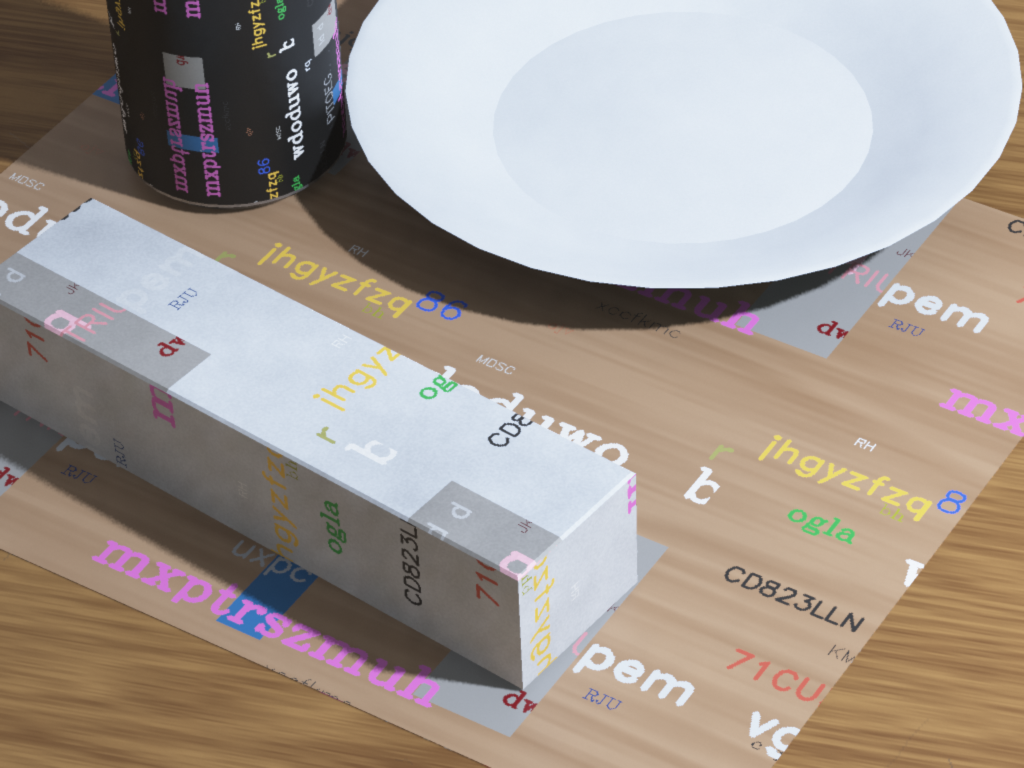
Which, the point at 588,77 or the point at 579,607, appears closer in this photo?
the point at 579,607

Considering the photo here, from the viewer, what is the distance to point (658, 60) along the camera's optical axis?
1.098 m

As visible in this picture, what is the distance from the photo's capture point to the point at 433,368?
1001mm

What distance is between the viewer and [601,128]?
1.074 meters

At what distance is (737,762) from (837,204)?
0.214 metres

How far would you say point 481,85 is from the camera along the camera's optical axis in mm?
1087

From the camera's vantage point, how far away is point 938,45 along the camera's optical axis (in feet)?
3.546

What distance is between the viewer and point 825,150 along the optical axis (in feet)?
3.484

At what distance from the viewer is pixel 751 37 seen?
1105mm

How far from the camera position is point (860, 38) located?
1097 mm

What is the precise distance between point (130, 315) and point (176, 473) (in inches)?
1.73

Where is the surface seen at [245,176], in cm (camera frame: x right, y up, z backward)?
(-7.7, 6.0, -104.4)

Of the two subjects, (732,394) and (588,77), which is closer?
(732,394)

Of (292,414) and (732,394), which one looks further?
(732,394)

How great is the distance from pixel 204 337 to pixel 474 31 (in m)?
0.189

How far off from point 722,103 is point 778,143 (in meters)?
0.026

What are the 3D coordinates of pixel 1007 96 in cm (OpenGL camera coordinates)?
(14.4, 8.4, -104.8)
